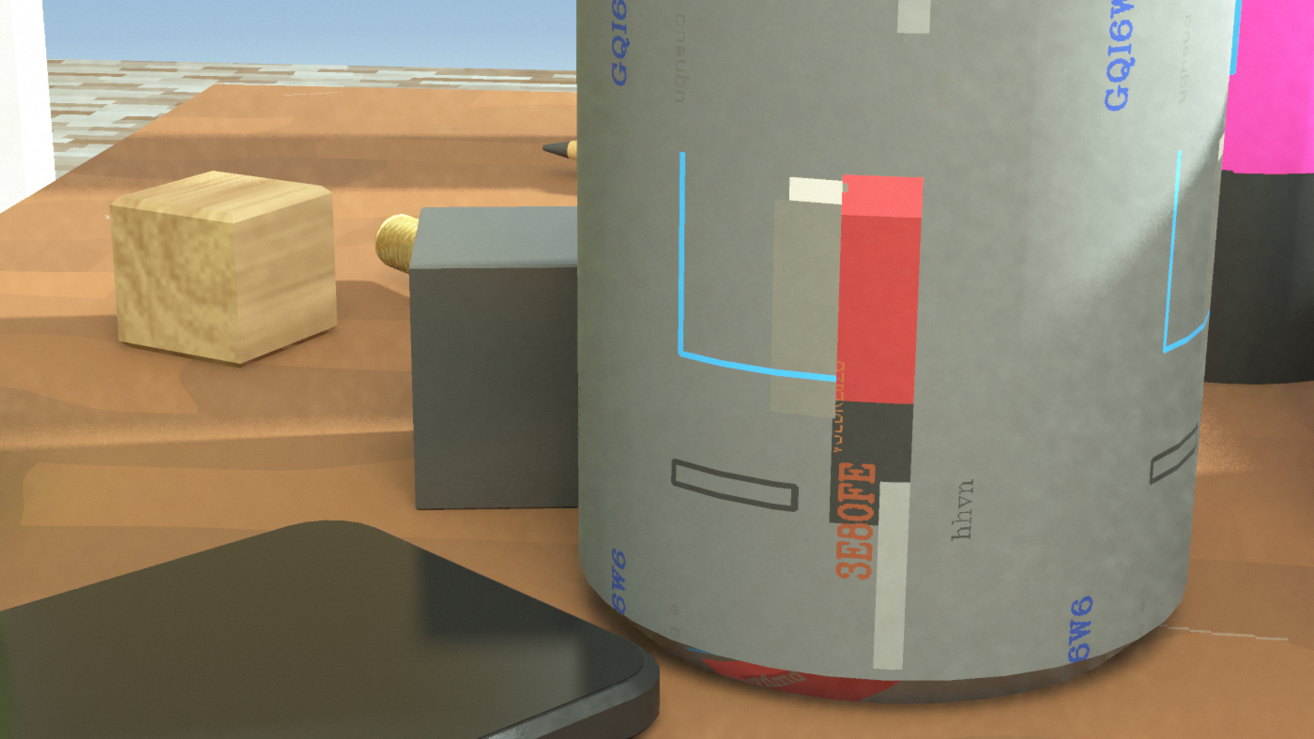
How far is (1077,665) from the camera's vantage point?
0.284 metres

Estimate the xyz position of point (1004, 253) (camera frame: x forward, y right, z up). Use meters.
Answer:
(0.261, 0.041, 0.014)

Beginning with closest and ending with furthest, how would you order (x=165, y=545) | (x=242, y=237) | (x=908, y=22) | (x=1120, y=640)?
(x=908, y=22) → (x=1120, y=640) → (x=165, y=545) → (x=242, y=237)

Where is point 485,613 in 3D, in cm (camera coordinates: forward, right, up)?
(28.9, -2.2, -3.2)

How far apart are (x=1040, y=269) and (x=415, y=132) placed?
1.302 feet

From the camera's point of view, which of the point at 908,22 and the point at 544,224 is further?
the point at 544,224

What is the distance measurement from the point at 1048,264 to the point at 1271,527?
0.332 ft

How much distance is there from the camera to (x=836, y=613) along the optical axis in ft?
0.900

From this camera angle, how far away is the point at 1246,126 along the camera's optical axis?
39.9 centimetres

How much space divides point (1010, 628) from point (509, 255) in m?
0.107

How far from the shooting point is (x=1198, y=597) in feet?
1.039

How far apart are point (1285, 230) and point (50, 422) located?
0.735 ft

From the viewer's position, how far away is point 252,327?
419mm

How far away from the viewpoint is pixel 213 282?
16.34 inches

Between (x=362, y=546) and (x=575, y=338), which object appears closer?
(x=362, y=546)

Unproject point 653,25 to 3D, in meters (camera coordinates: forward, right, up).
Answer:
(0.267, 0.000, 0.041)

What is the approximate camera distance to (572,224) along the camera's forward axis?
0.362 meters

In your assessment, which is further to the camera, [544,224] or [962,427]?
[544,224]

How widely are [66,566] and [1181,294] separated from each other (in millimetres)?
164

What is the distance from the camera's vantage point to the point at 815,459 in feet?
0.884

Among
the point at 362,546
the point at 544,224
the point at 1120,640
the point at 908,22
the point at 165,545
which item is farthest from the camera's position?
the point at 544,224

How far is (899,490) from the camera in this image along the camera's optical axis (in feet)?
0.881

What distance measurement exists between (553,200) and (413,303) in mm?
221
